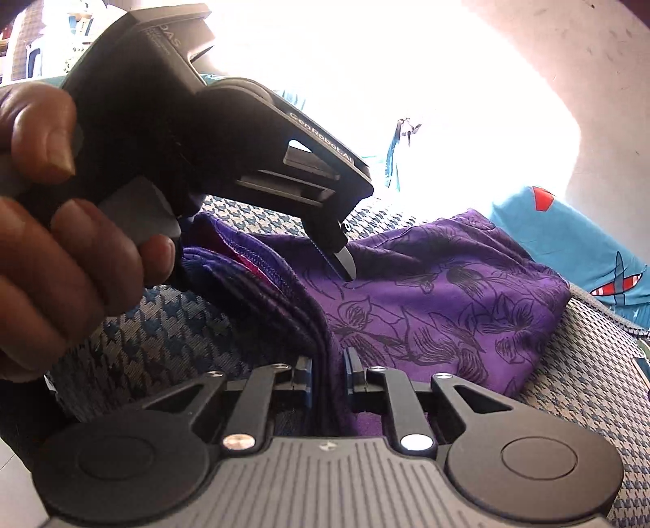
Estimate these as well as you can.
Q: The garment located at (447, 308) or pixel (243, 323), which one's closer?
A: pixel (243, 323)
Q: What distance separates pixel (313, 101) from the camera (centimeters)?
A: 58.4 cm
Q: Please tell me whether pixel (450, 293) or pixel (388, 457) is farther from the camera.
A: pixel (450, 293)
